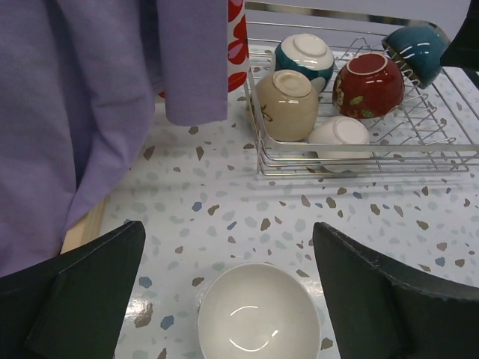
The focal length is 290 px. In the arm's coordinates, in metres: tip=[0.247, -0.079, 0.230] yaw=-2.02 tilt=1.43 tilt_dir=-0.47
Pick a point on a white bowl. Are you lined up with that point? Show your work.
White bowl: at (258, 314)
Spot straight below the gripper: (208, 300)
Gap right in the picture ~ 0.061 m
Gap up in the picture ~ -0.004 m
Picture right, in the arm's axes = (cos(yaw), sin(yaw)) = (cos(-2.02), sin(-2.02)) = (-0.434, -0.901)
Picture up, in the arm's axes = (-sin(yaw), cos(yaw)) = (0.901, -0.434)
Move = gap right * picture right + gap up * picture up = 0.061 * (-0.434, -0.901) + (-0.004) * (0.901, -0.434) = (-0.030, -0.053) m
Goal = tip + move = (0.247, -0.079) + (-0.030, -0.053) = (0.217, -0.132) m
Length of the move = sqrt((-0.030)**2 + (-0.053)**2) = 0.061 m
Lined up (within 0.02 m)? 0.061 >= 0.02, so no
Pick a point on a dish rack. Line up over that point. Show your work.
Dish rack: at (418, 147)
Spot straight below the gripper: (208, 300)
Gap right in the picture ~ 0.283 m
Gap up in the picture ~ 0.205 m
Picture right, in the arm's axes = (cos(yaw), sin(yaw)) = (cos(-2.02), sin(-2.02)) = (-0.434, -0.901)
Picture up, in the arm's axes = (-sin(yaw), cos(yaw)) = (0.901, -0.434)
Move = gap right * picture right + gap up * picture up = 0.283 * (-0.434, -0.901) + 0.205 * (0.901, -0.434) = (0.062, -0.344) m
Goal = tip + move = (0.247, -0.079) + (0.062, -0.344) = (0.309, -0.423) m
Length of the move = sqrt(0.062**2 + (-0.344)**2) = 0.350 m
Lined up to begin with (within 0.02 m)? 0.350 >= 0.02, so no
